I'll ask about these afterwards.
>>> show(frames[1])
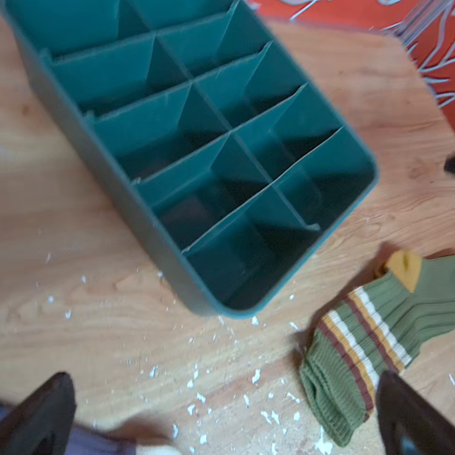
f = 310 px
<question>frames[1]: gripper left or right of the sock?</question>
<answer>left</answer>
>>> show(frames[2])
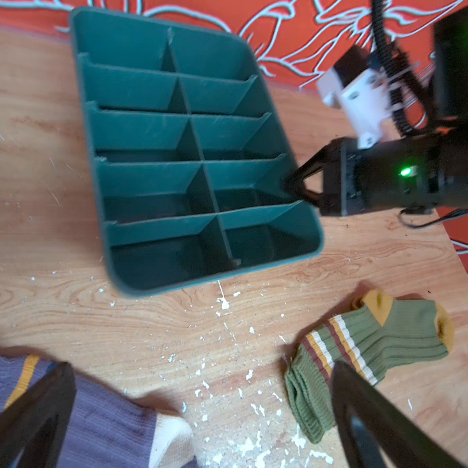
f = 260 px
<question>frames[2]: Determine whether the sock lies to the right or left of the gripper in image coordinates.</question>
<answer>right</answer>
